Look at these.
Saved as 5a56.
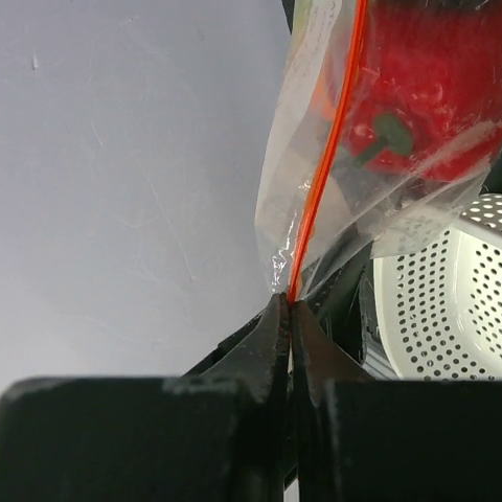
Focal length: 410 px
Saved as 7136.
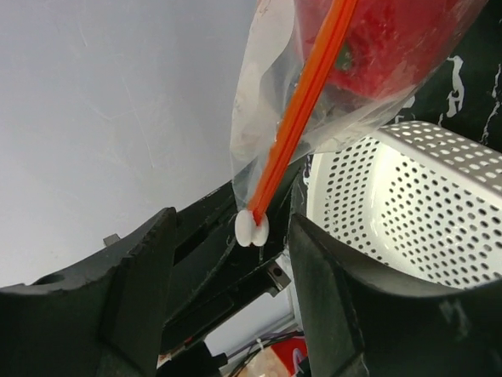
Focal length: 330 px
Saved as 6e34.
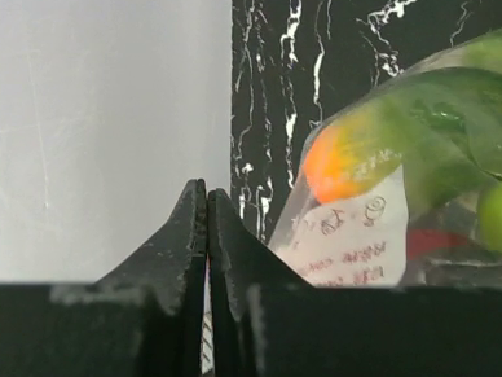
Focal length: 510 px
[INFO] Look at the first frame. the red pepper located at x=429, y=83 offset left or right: 5.3 centimetres right
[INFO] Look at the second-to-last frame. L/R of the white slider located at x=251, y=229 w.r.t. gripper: right
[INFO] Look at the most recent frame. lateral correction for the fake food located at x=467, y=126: right
